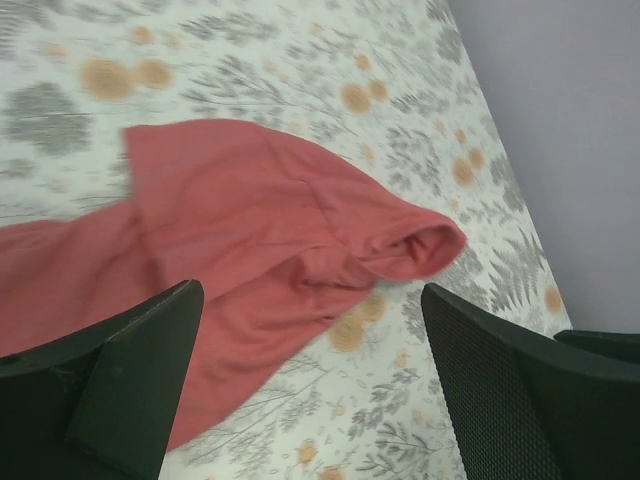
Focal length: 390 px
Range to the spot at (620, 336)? 10.1 inches
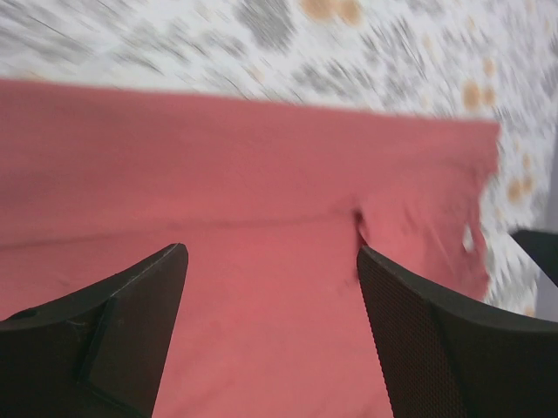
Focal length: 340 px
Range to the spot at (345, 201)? 14.3 inches
